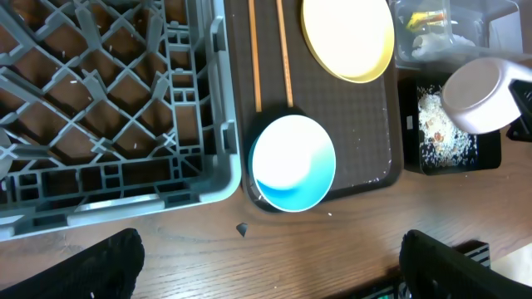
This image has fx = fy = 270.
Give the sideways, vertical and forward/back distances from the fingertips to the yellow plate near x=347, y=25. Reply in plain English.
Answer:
0.129 m to the right, 0.062 m up and 0.410 m forward in the hand's frame.
